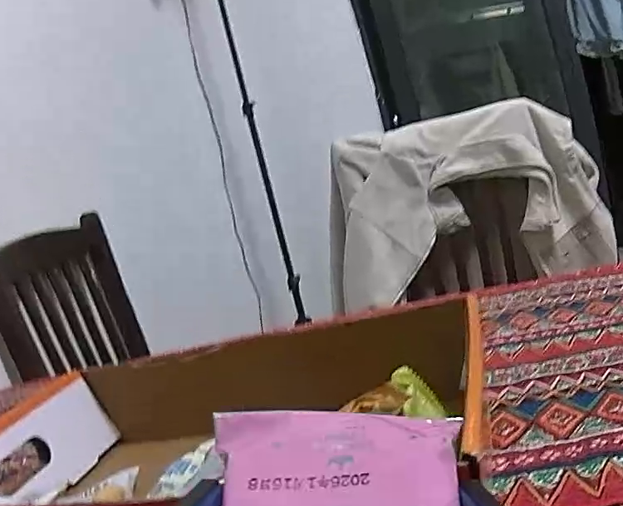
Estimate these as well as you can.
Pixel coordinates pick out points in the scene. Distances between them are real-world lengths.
point (x=414, y=216)–point (x=178, y=67) distance: 1.00m
point (x=267, y=172)–point (x=121, y=278) distance: 0.75m
point (x=568, y=38)–point (x=310, y=355) distance: 1.82m
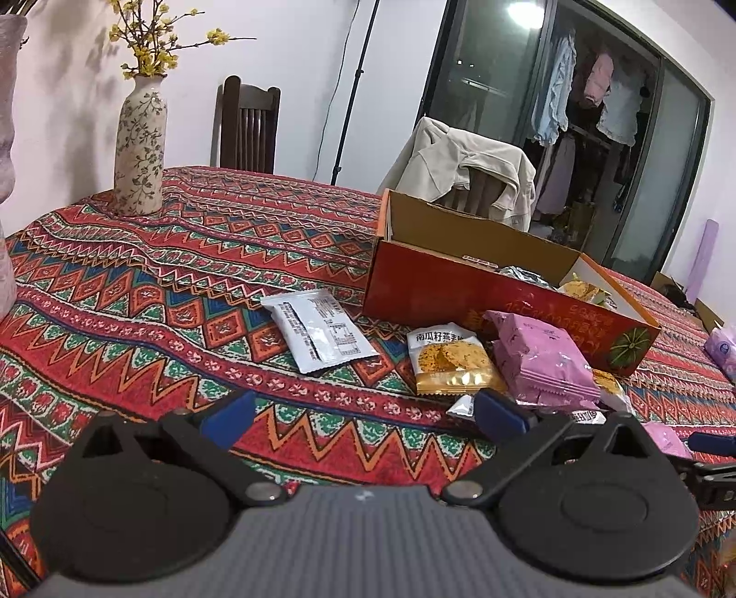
point (x=620, y=219)–point (x=274, y=360) distance: 2.77m
point (x=348, y=77)–point (x=283, y=16) distance: 0.76m
point (x=439, y=78)–point (x=344, y=77) distance: 0.58m
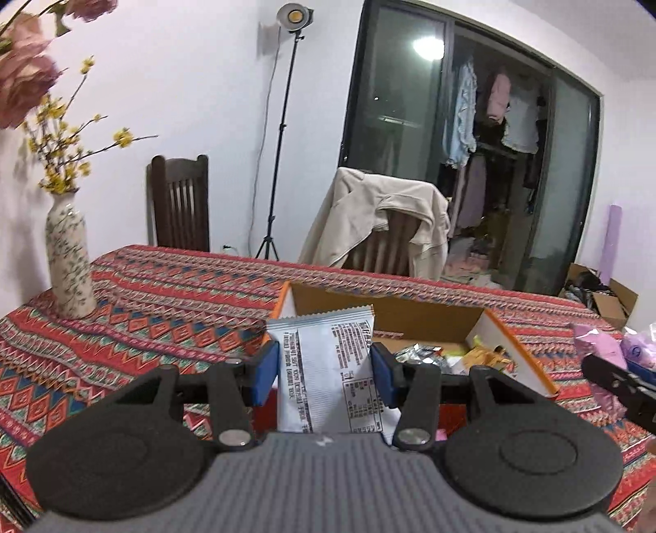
point (x=428, y=225)–point (x=356, y=234) distance: 0.30m
point (x=271, y=86)–point (x=458, y=96) distance: 1.66m
point (x=551, y=231)–point (x=468, y=214) distance: 1.16m
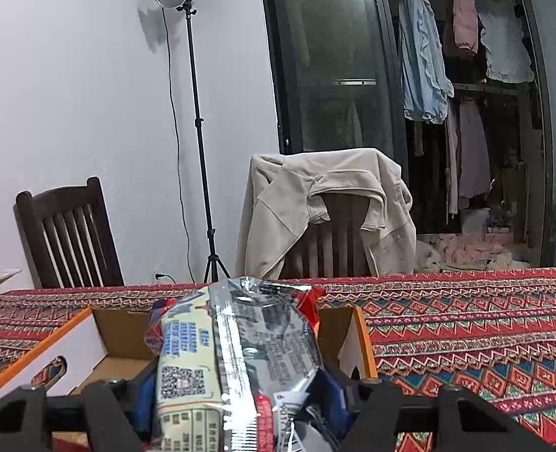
point (x=430, y=183)–point (x=525, y=152) distance: 1.31m
point (x=34, y=325)–point (x=471, y=363) distance: 0.67m
point (x=157, y=277)–point (x=133, y=141) distance: 0.61m
